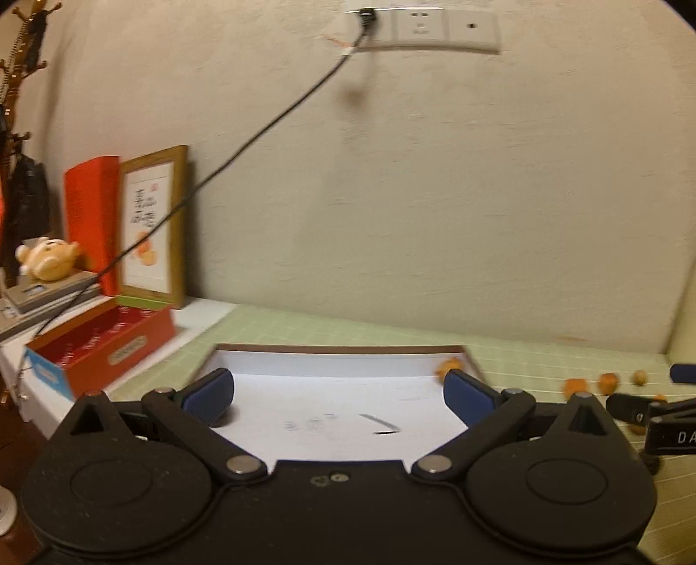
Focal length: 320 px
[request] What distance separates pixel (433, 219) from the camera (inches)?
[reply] The depth is 20.1 in.
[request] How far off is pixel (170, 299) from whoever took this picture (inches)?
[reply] About 25.0 in.
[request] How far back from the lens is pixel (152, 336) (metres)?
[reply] 0.461 m, roughly.
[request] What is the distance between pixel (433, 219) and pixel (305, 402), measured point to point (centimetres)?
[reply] Looks like 34.8 cm.
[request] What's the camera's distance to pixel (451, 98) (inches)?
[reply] Around 17.0 in.
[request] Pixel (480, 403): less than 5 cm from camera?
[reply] No
